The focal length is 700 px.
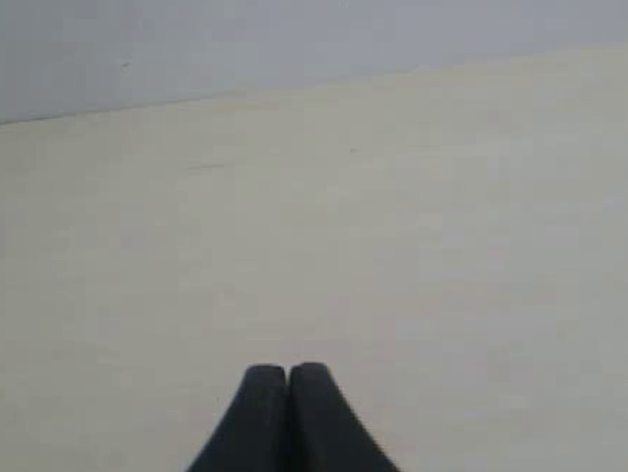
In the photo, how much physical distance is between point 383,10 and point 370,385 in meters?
0.394

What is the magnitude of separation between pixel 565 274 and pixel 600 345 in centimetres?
5.6

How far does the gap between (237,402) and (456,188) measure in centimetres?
42.2

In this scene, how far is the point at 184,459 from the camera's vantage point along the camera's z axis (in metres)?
0.336

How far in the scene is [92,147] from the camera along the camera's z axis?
616 mm

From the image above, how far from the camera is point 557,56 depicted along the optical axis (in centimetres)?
67.7

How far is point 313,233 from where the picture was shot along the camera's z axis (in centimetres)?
47.8

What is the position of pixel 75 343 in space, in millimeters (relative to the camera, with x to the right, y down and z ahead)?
(-139, 63, 408)

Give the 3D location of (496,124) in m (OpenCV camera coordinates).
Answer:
(0.147, -0.090, 0.579)

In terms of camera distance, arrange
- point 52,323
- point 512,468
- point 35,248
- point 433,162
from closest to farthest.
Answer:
point 512,468 < point 52,323 < point 35,248 < point 433,162

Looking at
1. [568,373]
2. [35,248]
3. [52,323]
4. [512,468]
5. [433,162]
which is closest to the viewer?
[512,468]

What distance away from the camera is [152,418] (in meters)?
0.359

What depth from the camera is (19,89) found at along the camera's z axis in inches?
25.98

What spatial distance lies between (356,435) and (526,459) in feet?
0.832

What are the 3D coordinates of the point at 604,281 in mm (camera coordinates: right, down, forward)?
(162, 26, 409)

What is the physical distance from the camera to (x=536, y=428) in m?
0.333

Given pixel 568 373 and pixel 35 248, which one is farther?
pixel 35 248

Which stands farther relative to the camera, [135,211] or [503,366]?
[135,211]

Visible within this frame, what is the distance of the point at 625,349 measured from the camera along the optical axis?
0.366 meters

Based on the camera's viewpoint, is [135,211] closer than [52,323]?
No

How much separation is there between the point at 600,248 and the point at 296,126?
27.6cm

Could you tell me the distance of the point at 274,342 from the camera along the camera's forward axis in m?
0.395

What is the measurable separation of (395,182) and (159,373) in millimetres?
228
